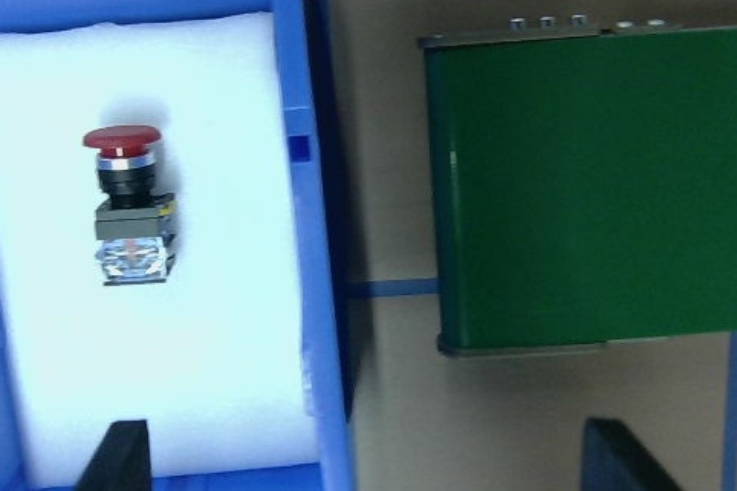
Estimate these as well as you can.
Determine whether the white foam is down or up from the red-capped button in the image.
down
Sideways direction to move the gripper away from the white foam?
right
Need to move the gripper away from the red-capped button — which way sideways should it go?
right
